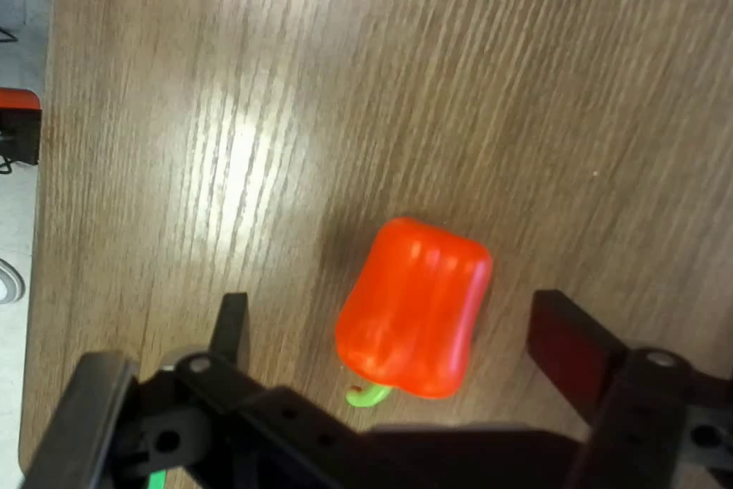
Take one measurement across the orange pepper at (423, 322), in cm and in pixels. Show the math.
True span: about 4.3 cm
Endpoints: (345, 302), (471, 335)
Span in pixels = sqrt((471 - 345)^2 + (335 - 302)^2) = 130 px
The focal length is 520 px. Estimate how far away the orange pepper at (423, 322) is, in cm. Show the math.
Distance from the camera = focal length * true span / span in pixels = 520 * 4.3 / 130 = 17.2 cm
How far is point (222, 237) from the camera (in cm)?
22.5
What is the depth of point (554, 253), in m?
0.206
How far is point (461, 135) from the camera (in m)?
0.201
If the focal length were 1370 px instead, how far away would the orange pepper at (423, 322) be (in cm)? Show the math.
Distance from the camera = focal length * true span / span in pixels = 1370 * 4.3 / 130 = 45.3 cm
